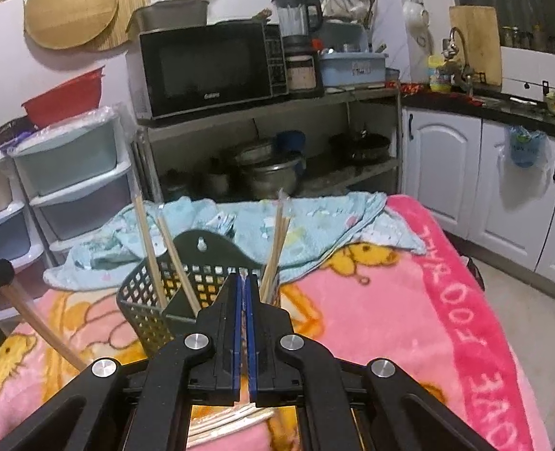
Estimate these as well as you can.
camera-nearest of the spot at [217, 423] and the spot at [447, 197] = spot at [217, 423]
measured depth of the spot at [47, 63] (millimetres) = 708
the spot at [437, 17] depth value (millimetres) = 1280
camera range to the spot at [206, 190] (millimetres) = 1127
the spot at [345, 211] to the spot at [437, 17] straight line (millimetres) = 1635
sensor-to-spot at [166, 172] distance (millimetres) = 1122
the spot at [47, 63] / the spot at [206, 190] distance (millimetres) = 830
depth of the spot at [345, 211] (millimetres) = 647
